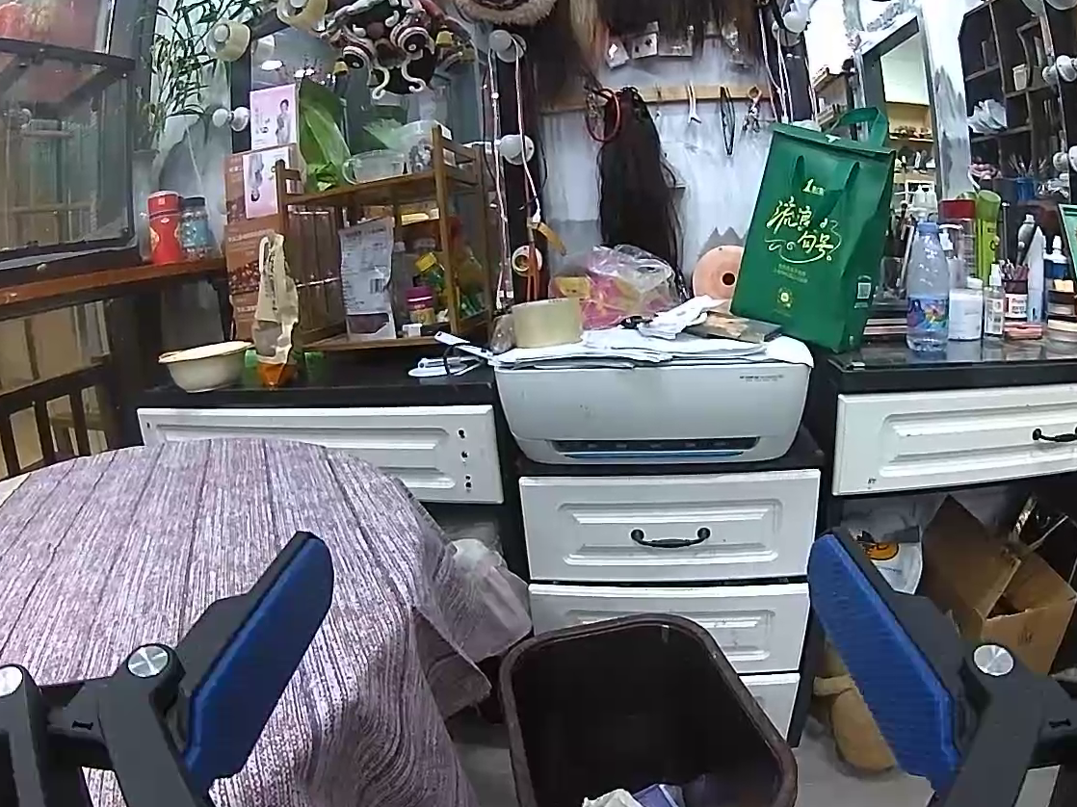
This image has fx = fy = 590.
Can you estimate how long the white printer seen at [734, 405] is? Use a full sentence.

Tip to tip, the white printer seen at [734, 405] measures about 39.4 cm.

I'm trying to tell which is farther from the camera, the white printer seen at [734, 405] or the black bin seen at [632, 701]. Use a full sentence.

Between the white printer seen at [734, 405] and the black bin seen at [632, 701], the object deeper in the scene is the white printer.

If I drew a straight line from the white printer seen at [734, 405] to the green bag seen at [814, 245], how long would it be? Use a full sentence.

Measured in 3D, the distance from the white printer seen at [734, 405] to the green bag seen at [814, 245] is 26.8 cm.

